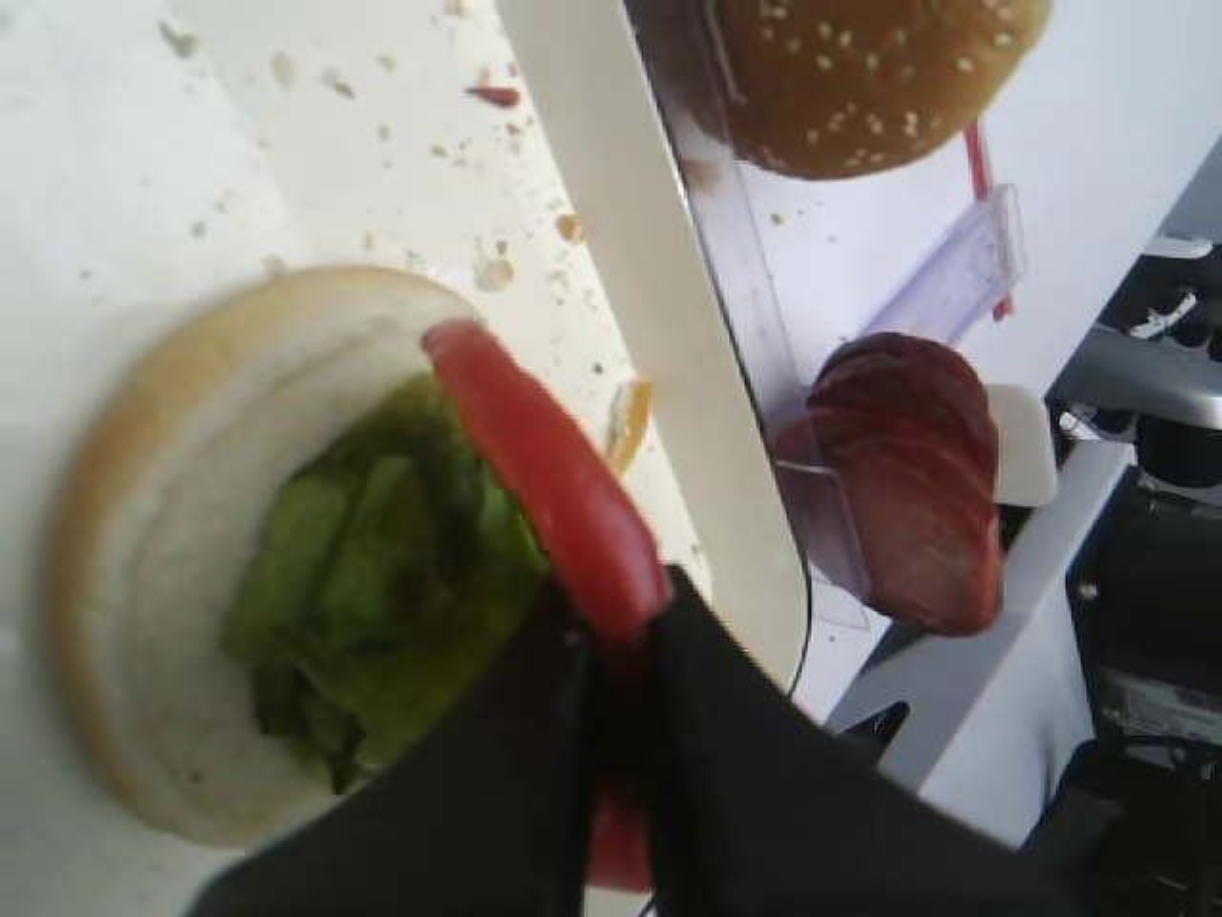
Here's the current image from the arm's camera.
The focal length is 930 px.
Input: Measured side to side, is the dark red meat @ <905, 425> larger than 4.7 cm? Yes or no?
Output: No.
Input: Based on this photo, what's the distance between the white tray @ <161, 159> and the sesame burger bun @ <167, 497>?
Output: Roughly 5.0 cm.
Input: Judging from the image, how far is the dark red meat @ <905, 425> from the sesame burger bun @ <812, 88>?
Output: Estimated: 8.4 cm.
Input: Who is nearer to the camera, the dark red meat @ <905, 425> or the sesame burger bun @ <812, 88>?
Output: The sesame burger bun is closest.
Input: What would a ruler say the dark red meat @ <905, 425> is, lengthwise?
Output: I'd guess 7.5 cm.
